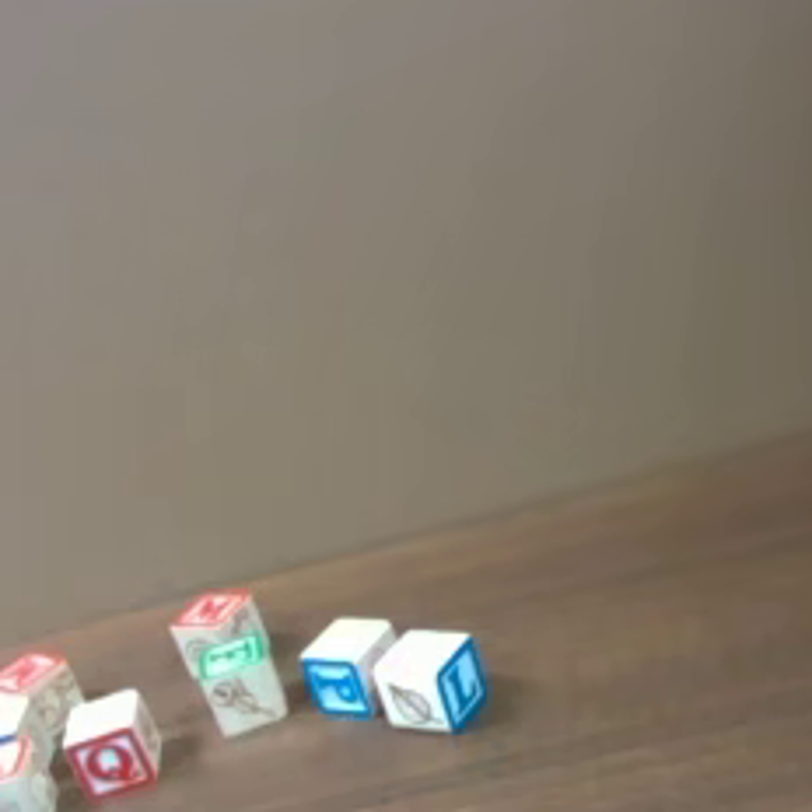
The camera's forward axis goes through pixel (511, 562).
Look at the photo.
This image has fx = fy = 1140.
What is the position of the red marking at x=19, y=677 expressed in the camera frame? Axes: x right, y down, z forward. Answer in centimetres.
-22.8, 5.3, 52.5
